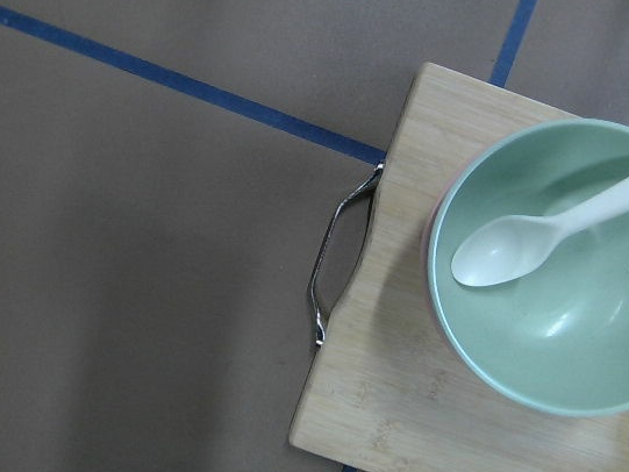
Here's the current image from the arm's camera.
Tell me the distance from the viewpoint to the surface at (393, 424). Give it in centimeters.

The depth is 31.8 centimeters.

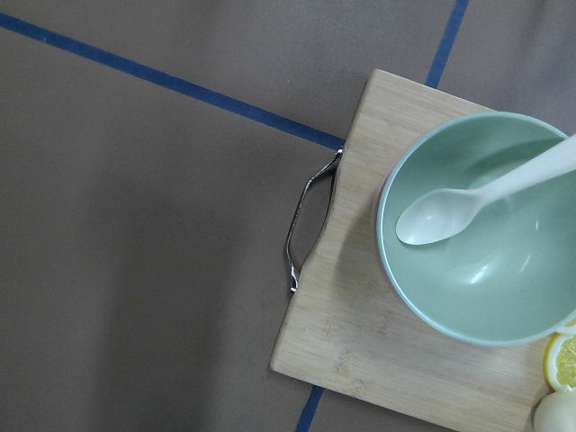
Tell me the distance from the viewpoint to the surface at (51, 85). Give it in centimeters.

The depth is 31.1 centimeters.

